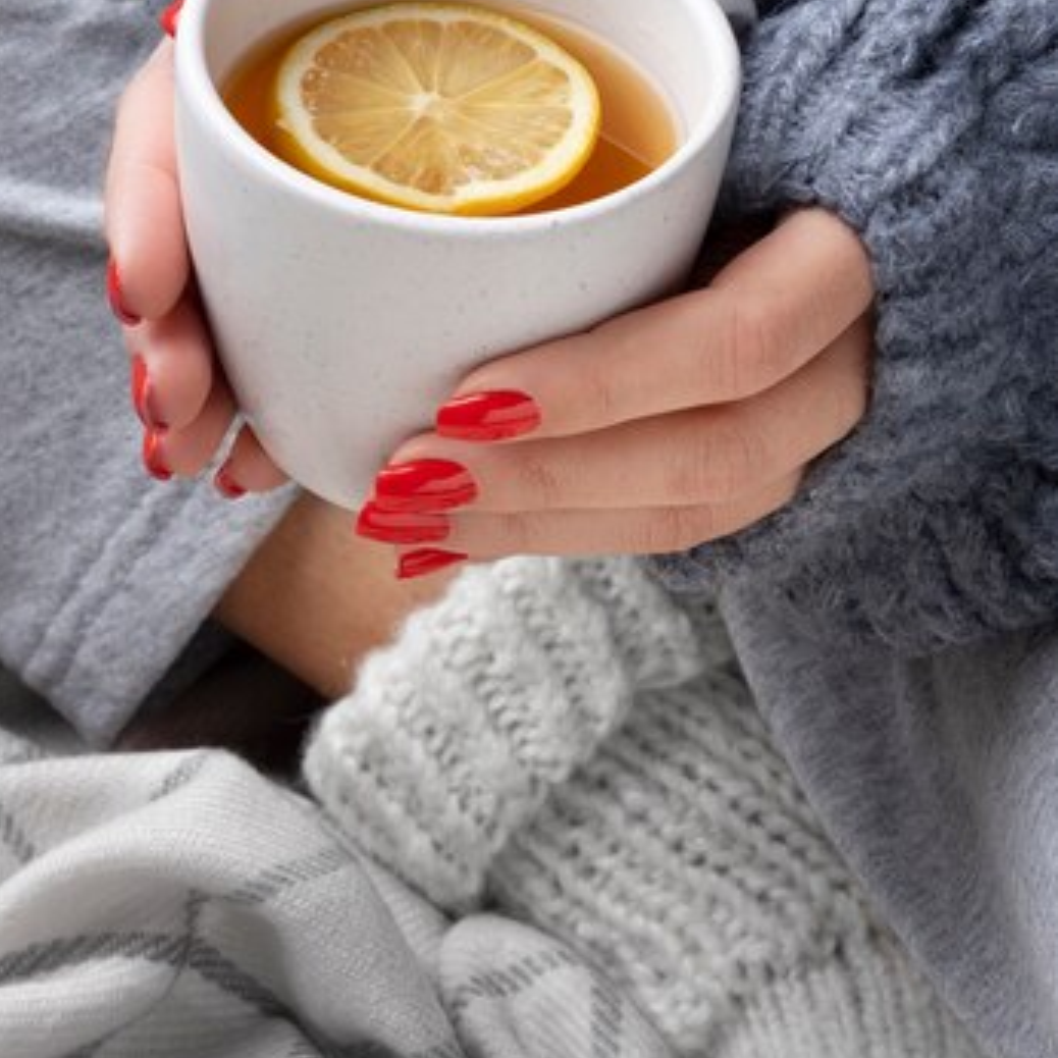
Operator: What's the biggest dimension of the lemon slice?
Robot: approx. 0.055 m
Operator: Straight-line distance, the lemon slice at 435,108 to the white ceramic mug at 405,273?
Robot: approx. 0.045 m
